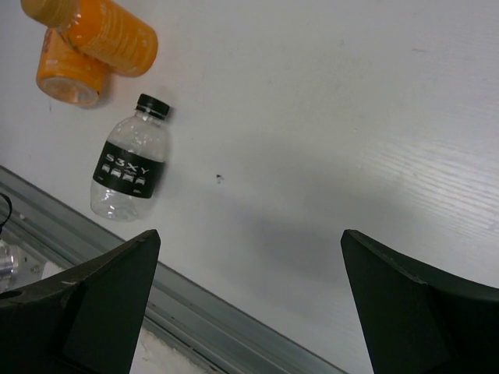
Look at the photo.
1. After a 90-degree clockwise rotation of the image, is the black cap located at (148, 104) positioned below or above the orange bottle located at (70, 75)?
below
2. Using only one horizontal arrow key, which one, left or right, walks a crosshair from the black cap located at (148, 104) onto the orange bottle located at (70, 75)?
left
